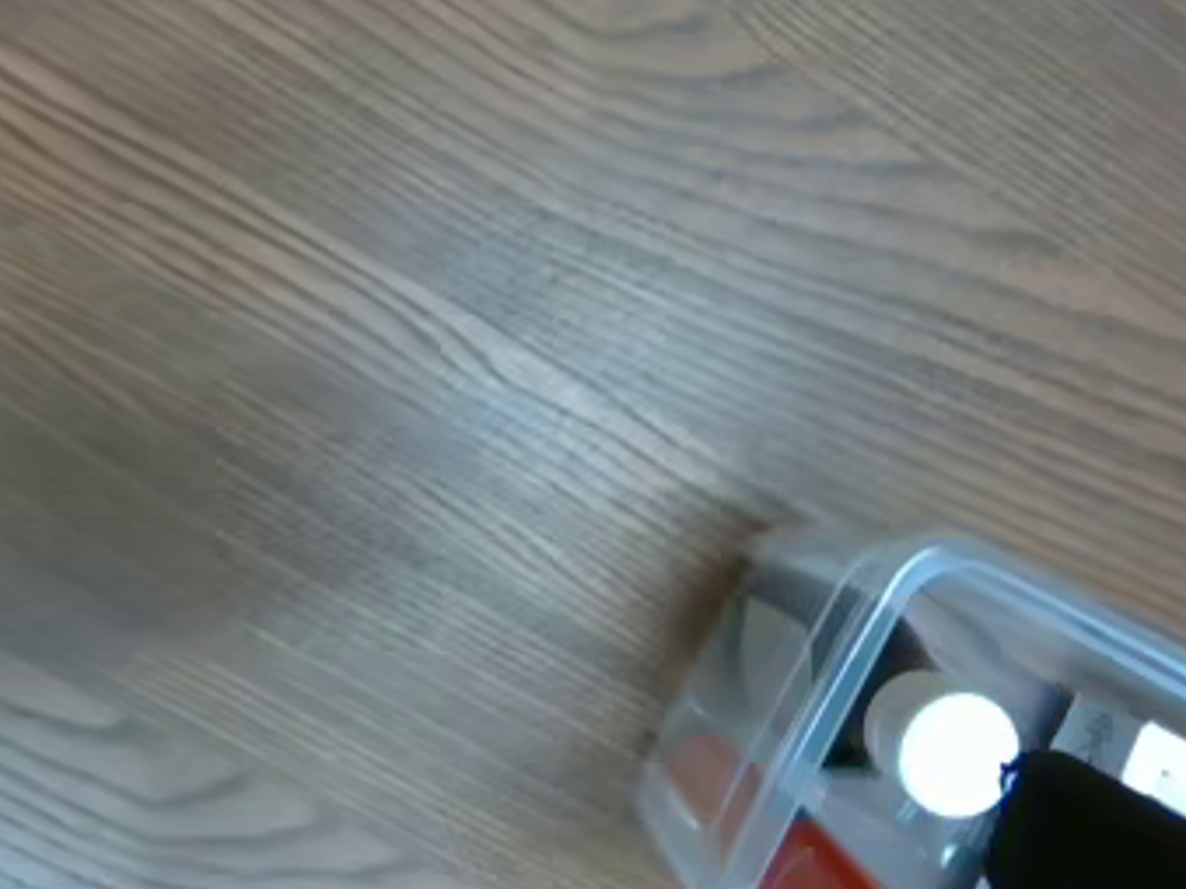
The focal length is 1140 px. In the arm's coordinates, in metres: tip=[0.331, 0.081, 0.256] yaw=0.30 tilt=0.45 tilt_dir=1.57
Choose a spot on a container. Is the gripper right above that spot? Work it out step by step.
Container: pixel (816, 862)
Where the gripper would land: (321, 473)
Offset right in the picture: about 0.119 m
Offset up in the picture: about -0.088 m
Picture right, in the arm's axes = (cos(yaw), sin(yaw)) = (cos(0.30), sin(0.30)) = (0.955, 0.296)
Picture up, in the arm's axes = (-sin(yaw), cos(yaw)) = (-0.296, 0.955)
Move = offset right * picture right + offset up * picture up = 0.119 * (0.955, 0.296) + (-0.088) * (-0.296, 0.955) = (0.140, -0.049) m
Target = tip + move = (0.331, 0.081) + (0.140, -0.049) = (0.471, 0.032) m
Length of the move = sqrt(0.140^2 + (-0.049)^2) = 0.148 m
Lined up (within 0.02 m)? 0.148 >= 0.02, so no
